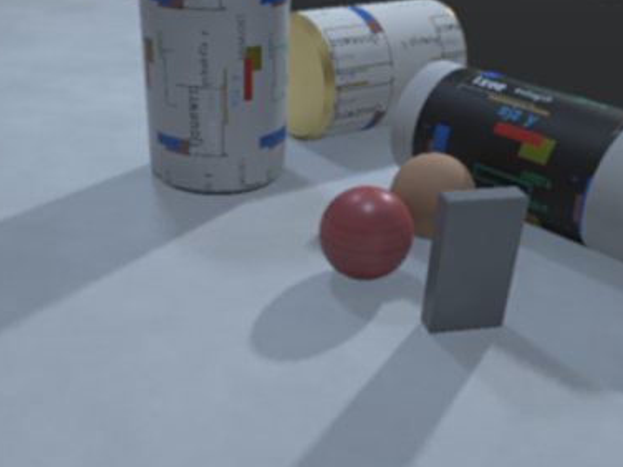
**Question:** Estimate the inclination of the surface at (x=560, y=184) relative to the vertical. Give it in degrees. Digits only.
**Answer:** 7

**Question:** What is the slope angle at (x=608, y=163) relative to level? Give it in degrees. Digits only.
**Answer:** 55

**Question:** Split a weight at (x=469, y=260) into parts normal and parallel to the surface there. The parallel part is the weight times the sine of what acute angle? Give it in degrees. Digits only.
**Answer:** 90

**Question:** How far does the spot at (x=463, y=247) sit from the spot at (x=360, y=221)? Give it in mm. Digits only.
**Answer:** 45

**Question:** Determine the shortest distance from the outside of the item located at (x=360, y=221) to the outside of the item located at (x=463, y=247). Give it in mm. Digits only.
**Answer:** 21

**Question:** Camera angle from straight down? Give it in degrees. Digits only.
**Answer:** 63

